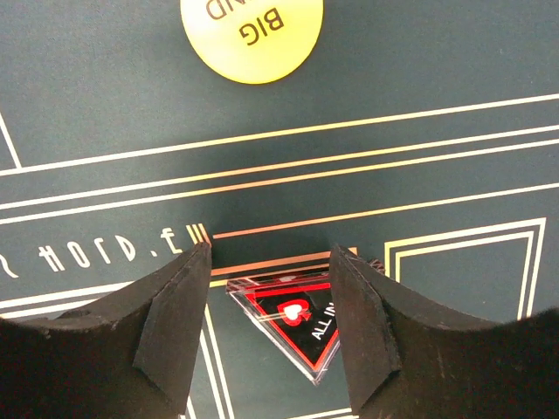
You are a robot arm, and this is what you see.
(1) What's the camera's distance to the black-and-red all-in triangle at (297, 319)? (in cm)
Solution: It's 15.4 cm away.
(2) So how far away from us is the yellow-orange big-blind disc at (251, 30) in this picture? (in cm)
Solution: Roughly 12.0 cm from the viewpoint.
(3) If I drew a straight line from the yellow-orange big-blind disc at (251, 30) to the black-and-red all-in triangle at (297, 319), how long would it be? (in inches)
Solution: My estimate is 4.7 in.
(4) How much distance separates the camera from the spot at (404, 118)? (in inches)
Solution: Estimated at 5.4 in.
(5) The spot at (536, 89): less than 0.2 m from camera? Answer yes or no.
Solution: yes
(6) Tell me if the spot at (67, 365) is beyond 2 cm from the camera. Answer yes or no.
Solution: yes
